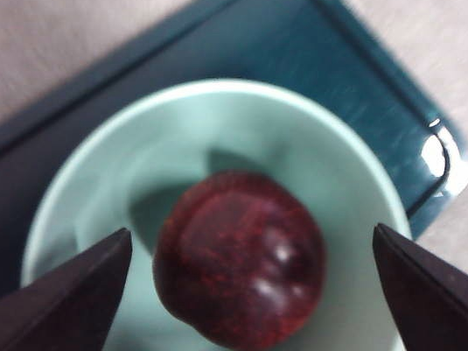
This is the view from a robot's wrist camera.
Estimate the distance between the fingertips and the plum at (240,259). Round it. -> About 0.01 m.
